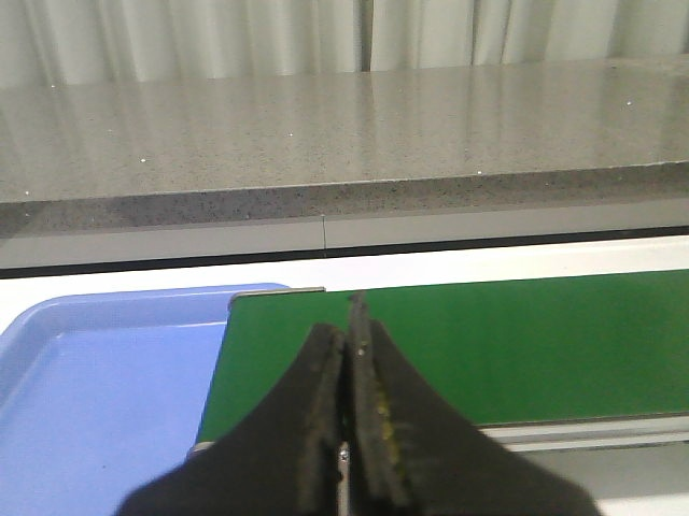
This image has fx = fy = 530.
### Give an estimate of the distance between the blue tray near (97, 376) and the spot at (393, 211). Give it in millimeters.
I get 336 millimeters.

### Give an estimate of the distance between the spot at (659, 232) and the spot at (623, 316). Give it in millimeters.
I get 309 millimeters.

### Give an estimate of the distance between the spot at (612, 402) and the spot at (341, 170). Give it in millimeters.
I get 375 millimeters.

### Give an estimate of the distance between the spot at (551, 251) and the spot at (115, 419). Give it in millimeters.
I get 481 millimeters.

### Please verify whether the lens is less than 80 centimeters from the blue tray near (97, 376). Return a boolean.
True

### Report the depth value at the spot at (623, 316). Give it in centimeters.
Looks like 38.9 centimeters.

